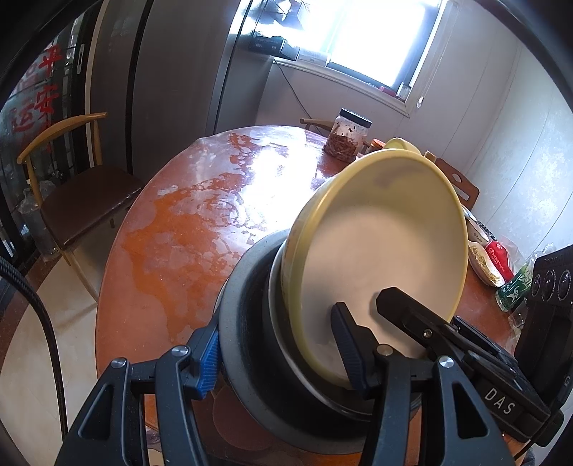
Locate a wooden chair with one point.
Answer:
(82,201)

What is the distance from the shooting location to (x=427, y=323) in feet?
0.307

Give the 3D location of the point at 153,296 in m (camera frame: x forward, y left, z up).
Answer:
(0.164, 0.113, -0.039)

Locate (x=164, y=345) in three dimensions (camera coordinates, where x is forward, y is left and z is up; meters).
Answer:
(0.141, 0.092, -0.073)

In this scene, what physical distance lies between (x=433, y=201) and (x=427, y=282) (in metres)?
0.054

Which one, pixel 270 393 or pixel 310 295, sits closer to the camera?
pixel 270 393

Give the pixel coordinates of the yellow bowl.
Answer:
[380, 251]

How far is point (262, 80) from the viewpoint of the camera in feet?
3.256

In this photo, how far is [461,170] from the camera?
1148mm

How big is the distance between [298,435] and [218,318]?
66mm

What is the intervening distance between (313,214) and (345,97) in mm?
1399

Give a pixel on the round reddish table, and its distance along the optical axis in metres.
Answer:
[172, 244], 0.207 metres

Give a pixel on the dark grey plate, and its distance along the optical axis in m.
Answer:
(247, 323), 0.101 m

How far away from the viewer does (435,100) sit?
89.4cm

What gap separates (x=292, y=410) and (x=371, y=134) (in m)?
1.486

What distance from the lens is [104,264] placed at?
0.869 m

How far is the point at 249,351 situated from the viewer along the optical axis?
9.2 centimetres

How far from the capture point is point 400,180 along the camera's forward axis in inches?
3.77

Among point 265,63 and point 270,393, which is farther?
point 265,63

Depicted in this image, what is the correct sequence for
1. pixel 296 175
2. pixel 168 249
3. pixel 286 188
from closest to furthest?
pixel 168 249 → pixel 286 188 → pixel 296 175

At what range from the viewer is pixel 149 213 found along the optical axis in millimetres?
223
